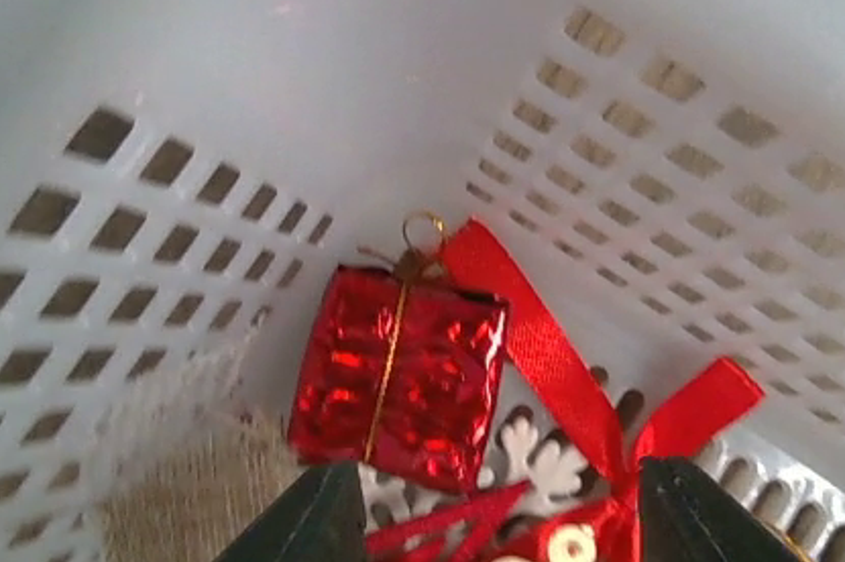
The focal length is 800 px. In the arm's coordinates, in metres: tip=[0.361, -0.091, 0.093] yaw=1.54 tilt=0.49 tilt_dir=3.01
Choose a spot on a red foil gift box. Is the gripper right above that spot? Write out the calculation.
Red foil gift box: at (404, 359)
Spot straight below the gripper: (489, 435)
Error right in the image ≈ -0.014 m
Error up in the image ≈ 0.014 m
Image right, in the arm's axes = (cos(yaw), sin(yaw)) = (cos(1.54), sin(1.54)) = (0.031, 1.000)
Image up, in the arm's axes = (-sin(yaw), cos(yaw)) = (-1.000, 0.031)
Move = error right * image right + error up * image up = -0.014 * (0.031, 1.000) + 0.014 * (-1.000, 0.031) = (-0.014, -0.014) m
New position = tip + move = (0.361, -0.091) + (-0.014, -0.014) = (0.347, -0.105) m
Distance to move = sqrt((-0.014)^2 + (-0.014)^2) = 0.01980 m
Lined up (within 0.02 m)? 0.01980 < 0.02, so yes
